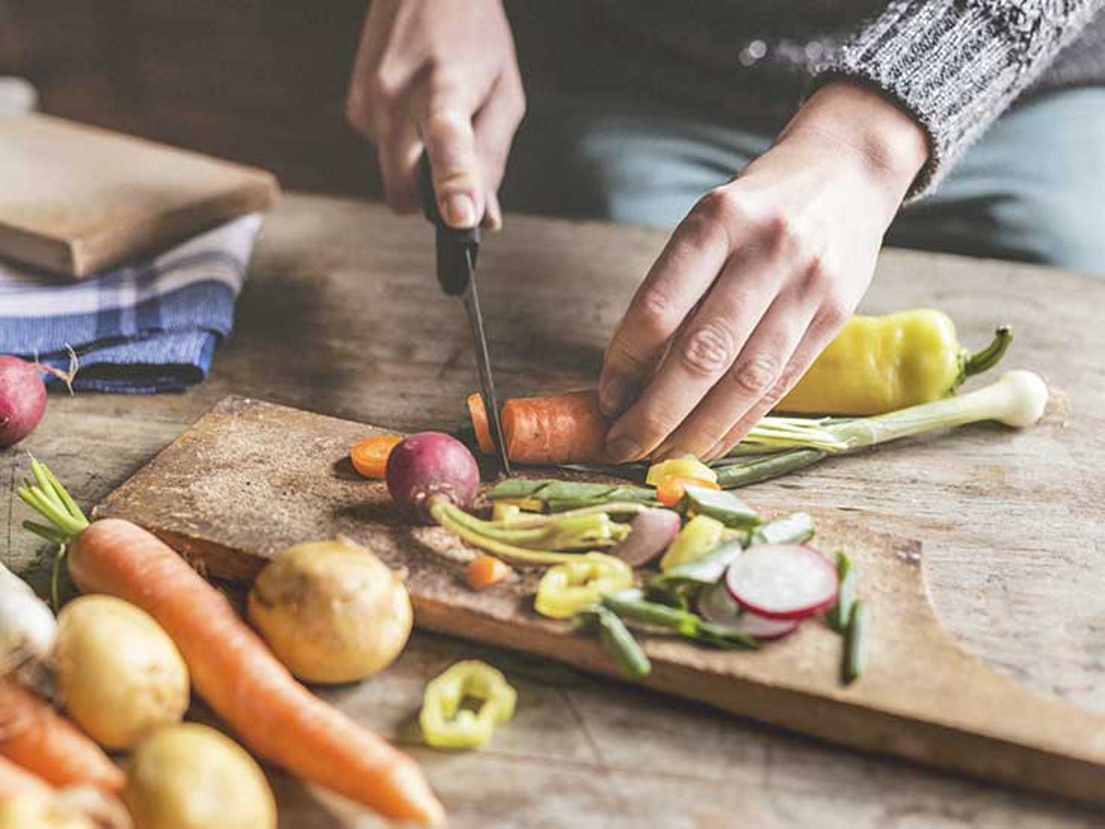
In this image, the depth of the yellow bell pepper at x=889, y=366 is roughly eight hundred twenty-nine millimetres.
The picture puts the carrot at x=547, y=428 at a depth of seven hundred seventy-three millimetres.
Relative to the camera, the knife at x=464, y=286 sits at a depth of seven hundred eighty-nine millimetres.
Measured across, the carrot at x=547, y=428 comes to thirty millimetres.
To fit around the potato at x=331, y=610, the fingers should spread fifty-four millimetres.
The true width of the yellow bell pepper at x=889, y=366 is forty-four millimetres.
